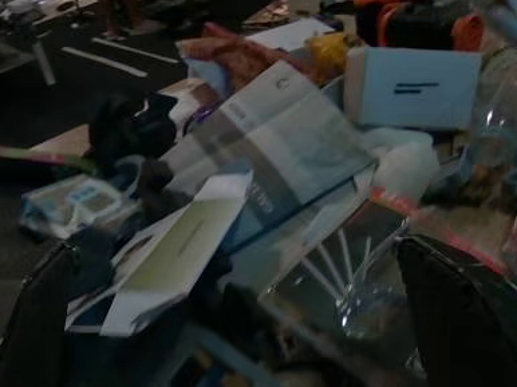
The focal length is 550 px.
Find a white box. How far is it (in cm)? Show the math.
Position in the image: (397, 86)
Edges: (344, 84), (474, 92)
Span in pixels = √((474 - 344)² + (92 - 84)²) = 130 px
Actual span ≈ 11.4 cm
Distance from the camera = focal length · actual span / span in pixels = 550 · 11.4 / 130 = 48.2 cm
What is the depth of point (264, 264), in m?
0.398
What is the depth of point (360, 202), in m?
0.393
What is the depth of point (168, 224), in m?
0.386
